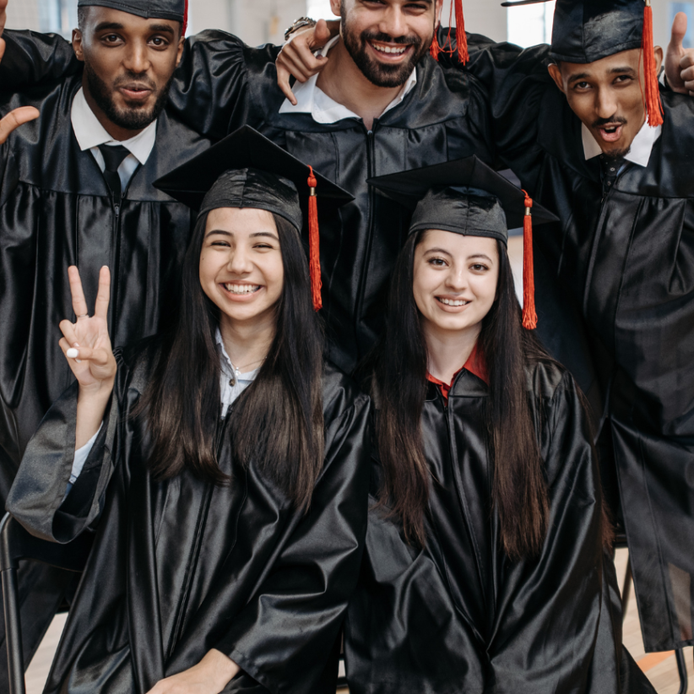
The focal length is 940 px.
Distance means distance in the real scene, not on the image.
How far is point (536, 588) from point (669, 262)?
0.90m

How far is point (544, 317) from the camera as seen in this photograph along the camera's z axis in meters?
2.55

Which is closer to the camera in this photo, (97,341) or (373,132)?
(97,341)

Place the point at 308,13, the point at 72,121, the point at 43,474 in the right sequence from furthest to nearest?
the point at 308,13
the point at 72,121
the point at 43,474

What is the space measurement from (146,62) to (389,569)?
1.29 metres

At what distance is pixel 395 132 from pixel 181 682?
4.67 feet

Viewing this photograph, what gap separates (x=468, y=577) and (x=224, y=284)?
0.84 m

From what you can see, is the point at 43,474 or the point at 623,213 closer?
the point at 43,474

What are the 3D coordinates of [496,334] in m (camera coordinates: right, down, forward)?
(0.34, -0.03, 2.13)

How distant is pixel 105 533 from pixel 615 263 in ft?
4.57

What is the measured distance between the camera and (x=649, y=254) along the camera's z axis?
237 cm

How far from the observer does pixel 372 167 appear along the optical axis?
2410 mm

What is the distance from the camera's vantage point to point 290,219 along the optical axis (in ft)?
6.71

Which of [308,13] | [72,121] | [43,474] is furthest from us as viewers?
[308,13]

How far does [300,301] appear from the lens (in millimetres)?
2042

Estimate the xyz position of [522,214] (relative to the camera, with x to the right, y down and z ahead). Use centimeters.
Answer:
(42, -31, 222)

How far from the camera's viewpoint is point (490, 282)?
211 cm

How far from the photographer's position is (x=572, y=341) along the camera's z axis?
252cm

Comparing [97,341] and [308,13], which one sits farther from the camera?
[308,13]

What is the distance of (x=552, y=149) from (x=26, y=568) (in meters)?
1.66

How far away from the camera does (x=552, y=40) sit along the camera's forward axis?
2.33 metres

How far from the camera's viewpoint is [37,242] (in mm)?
2284

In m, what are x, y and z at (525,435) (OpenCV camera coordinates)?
(0.39, 0.19, 2.07)
